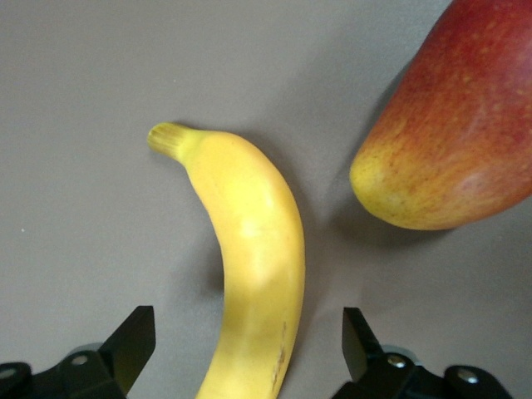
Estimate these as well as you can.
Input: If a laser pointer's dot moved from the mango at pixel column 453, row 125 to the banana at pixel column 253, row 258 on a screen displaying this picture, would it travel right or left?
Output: left
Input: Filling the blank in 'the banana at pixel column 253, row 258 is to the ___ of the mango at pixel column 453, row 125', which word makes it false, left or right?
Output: right
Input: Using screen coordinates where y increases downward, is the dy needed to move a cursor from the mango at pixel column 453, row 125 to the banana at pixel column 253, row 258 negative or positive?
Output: positive
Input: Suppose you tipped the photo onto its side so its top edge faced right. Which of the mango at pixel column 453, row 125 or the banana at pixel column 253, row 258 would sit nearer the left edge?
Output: the banana
